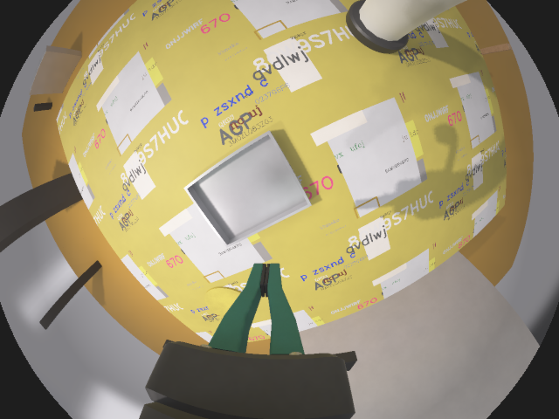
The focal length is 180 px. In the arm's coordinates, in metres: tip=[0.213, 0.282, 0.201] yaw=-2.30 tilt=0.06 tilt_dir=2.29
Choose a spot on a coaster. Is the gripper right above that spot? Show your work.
Coaster: pixel (221, 298)
Spot straight below the gripper: (274, 210)
Offset right in the picture ~ -0.109 m
Offset up in the picture ~ -0.182 m
Picture right, in the arm's axes = (cos(yaw), sin(yaw)) = (cos(-2.30), sin(-2.30)) = (-0.666, -0.746)
Picture up, in the arm's axes = (-sin(yaw), cos(yaw)) = (0.746, -0.666)
Move = offset right * picture right + offset up * picture up = -0.109 * (-0.666, -0.746) + (-0.182) * (0.746, -0.666) = (-0.063, 0.203) m
Goal = tip + move = (0.213, 0.282) + (-0.063, 0.203) = (0.150, 0.485) m
Length of the move = sqrt((-0.063)**2 + 0.203**2) = 0.213 m
Lined up (within 0.02 m)? 0.213 >= 0.02, so no
